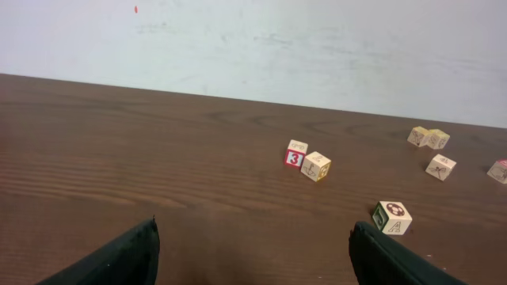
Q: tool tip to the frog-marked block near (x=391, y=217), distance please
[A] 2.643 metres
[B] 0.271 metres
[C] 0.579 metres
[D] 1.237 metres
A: B
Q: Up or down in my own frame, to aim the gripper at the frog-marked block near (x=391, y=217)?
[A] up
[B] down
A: B
